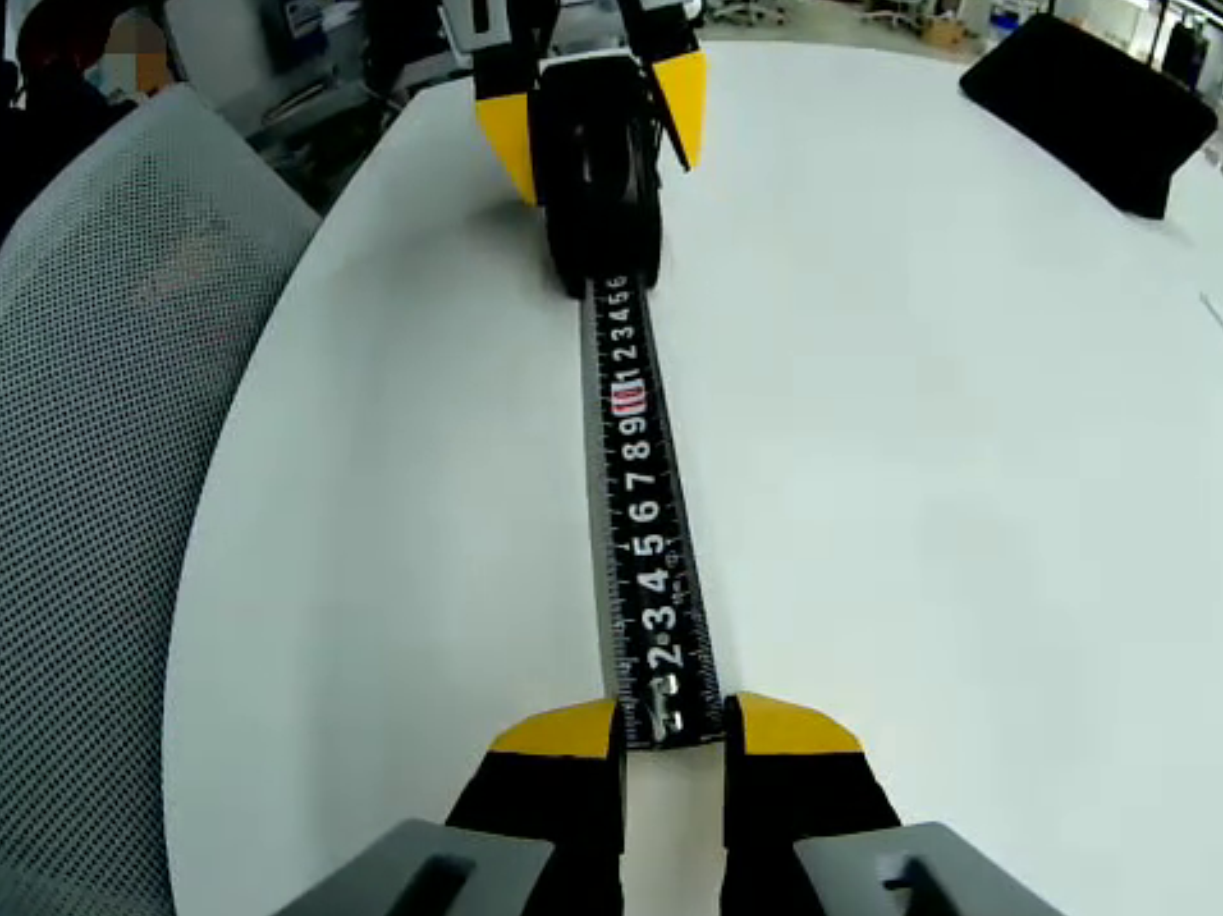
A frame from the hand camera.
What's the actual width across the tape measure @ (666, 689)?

1.0 inches

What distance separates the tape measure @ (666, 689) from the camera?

4.5 inches

